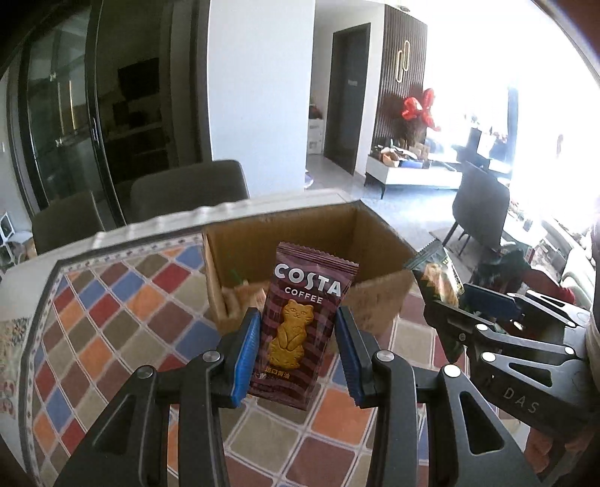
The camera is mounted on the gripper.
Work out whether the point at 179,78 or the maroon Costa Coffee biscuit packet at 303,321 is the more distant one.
point at 179,78
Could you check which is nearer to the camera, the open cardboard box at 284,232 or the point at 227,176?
open cardboard box at 284,232
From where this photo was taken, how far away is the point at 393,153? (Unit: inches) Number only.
81.3
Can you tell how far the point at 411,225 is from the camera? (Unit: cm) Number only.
198.6
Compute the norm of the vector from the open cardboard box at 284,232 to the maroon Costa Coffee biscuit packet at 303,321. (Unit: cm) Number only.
21.2
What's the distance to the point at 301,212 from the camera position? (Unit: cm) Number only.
31.3
